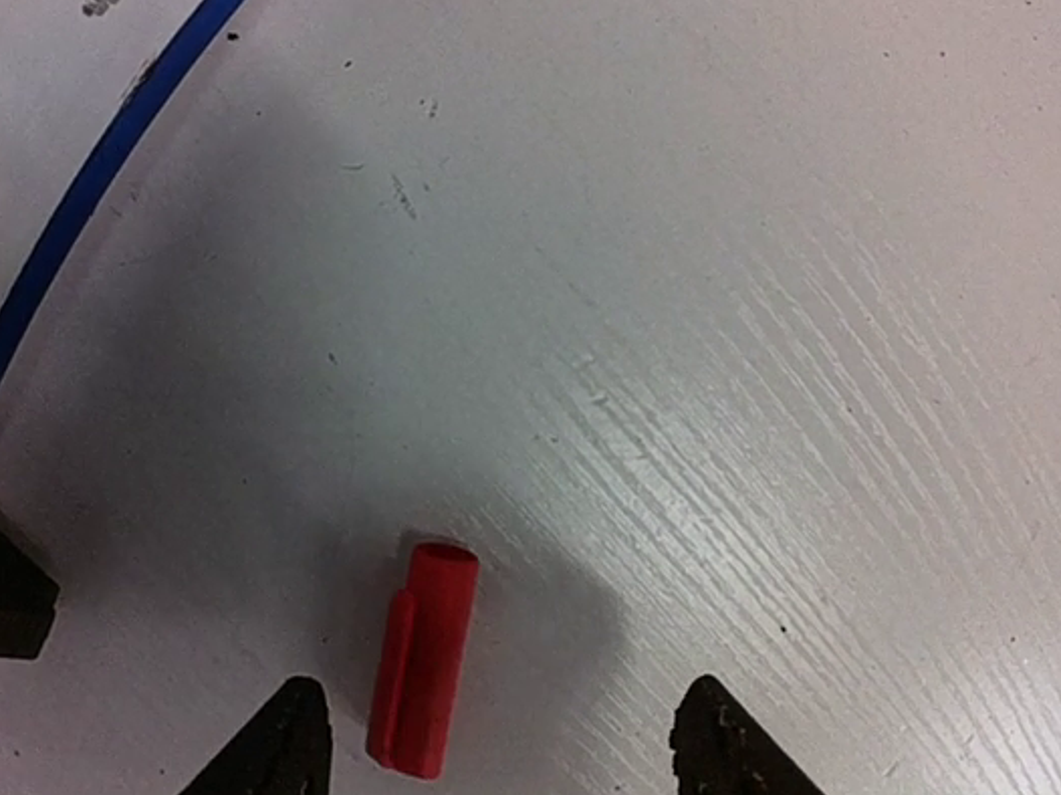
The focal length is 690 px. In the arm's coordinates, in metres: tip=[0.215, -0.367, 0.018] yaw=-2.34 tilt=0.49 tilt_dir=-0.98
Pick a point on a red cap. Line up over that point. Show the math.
Red cap: pixel (430, 614)
Where the gripper would land: (500, 661)
Gap right in the picture ≈ -0.012 m
Gap up in the picture ≈ 0.011 m
Picture right, in the arm's axes = (cos(yaw), sin(yaw)) = (cos(-2.34), sin(-2.34)) = (-0.696, -0.718)
Picture up, in the arm's axes = (-sin(yaw), cos(yaw)) = (0.718, -0.696)
Move = gap right × picture right + gap up × picture up = -0.012 × (-0.696, -0.718) + 0.011 × (0.718, -0.696) = (0.016, 0.001) m
Goal = tip + move = (0.215, -0.367) + (0.016, 0.001) = (0.231, -0.366) m
Distance to move = √(0.016² + 0.001²) = 0.016 m
Lined up to begin with (within 0.02 m)? 0.016 < 0.02, so yes
